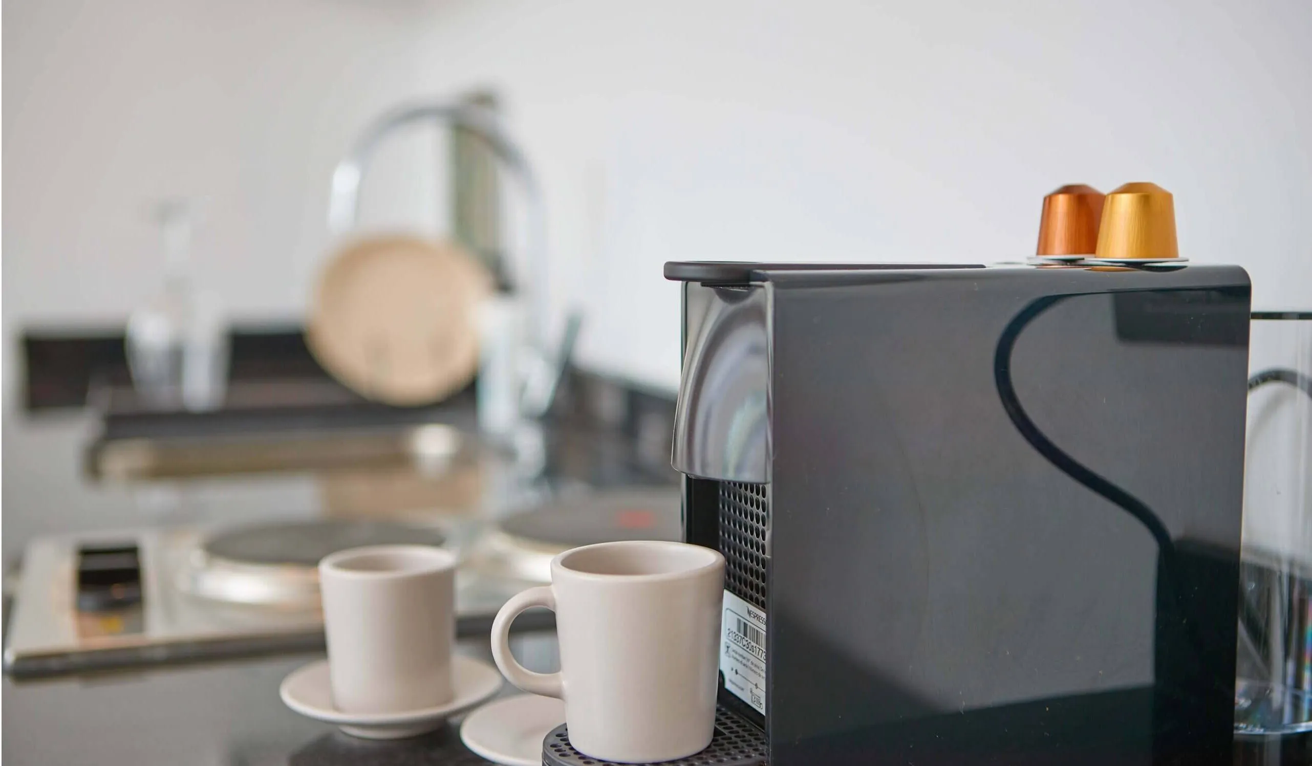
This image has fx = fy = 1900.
- distance the gold coffee capsule seen at x=1138, y=223 and the white saucer seen at x=388, y=725
Answer in a sentence.
- It's about 0.380 meters.
- Hey, how wide's the white espresso cup seen at x=388, y=627? Tell me briefly.
- The white espresso cup seen at x=388, y=627: about 0.072 meters.
- Determine the physical width of the gold coffee capsule seen at x=1138, y=223. Tell me briefly.
- Around 0.036 meters, I'd say.
- How much does the white saucer seen at x=388, y=725 measure along its longest side? Tell me briefly.
- 0.094 meters.
